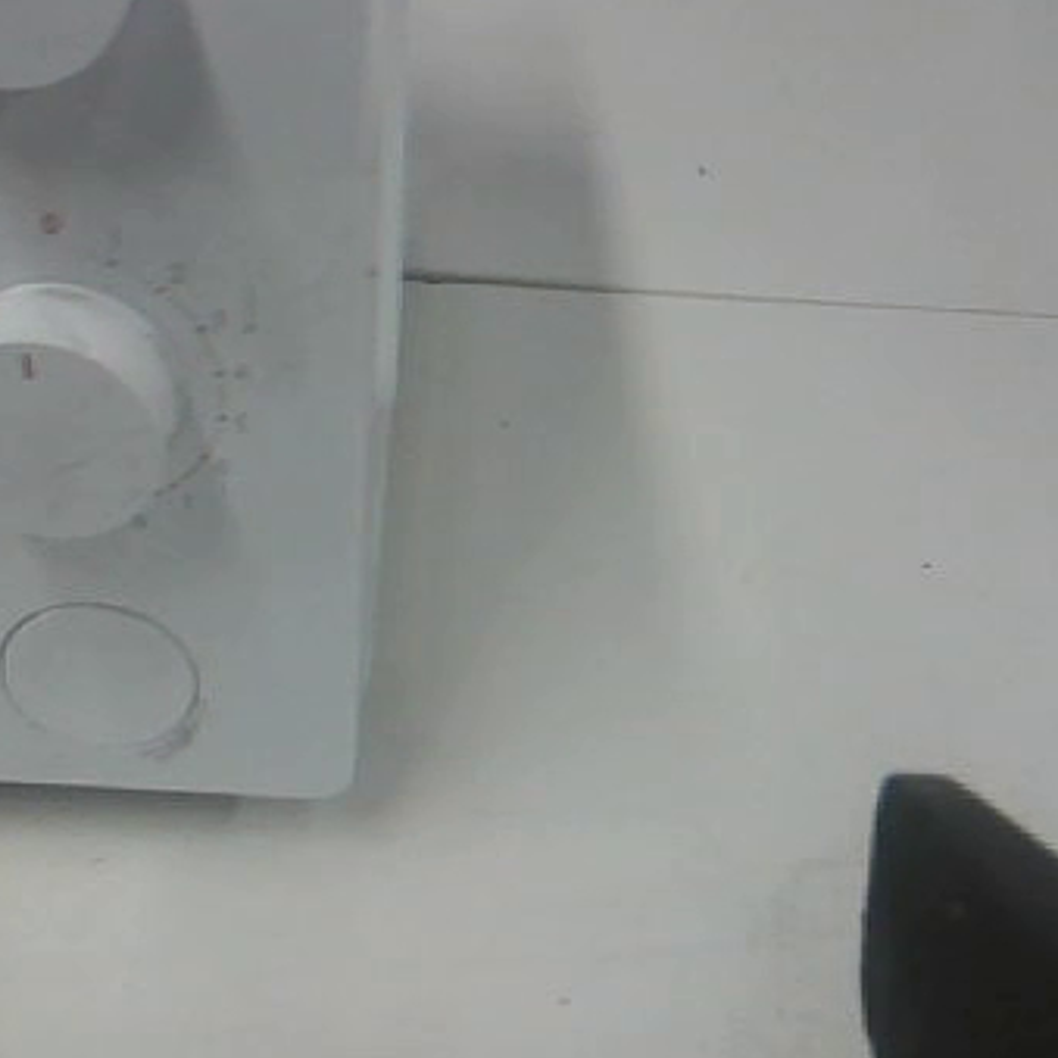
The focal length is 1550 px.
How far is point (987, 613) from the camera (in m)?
0.393
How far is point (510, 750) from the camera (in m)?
0.339
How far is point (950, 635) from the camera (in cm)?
38.5
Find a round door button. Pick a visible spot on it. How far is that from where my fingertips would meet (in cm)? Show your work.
Where the fingertips would meet: at (424, 878), depth ≈ 12.0 cm
Round door button: at (101, 672), depth ≈ 28.0 cm
Ahead = object depth − fingertip depth = 28.0 − 12.0 = 16.0 cm
Right of the fingertips ≈ -5.8 cm
Down from the fingertips ≈ 0.5 cm
Total distance = √(ahead² + right² + down²) = √(16.0² + (-5.8)² + 0.5²) = 17.0 cm
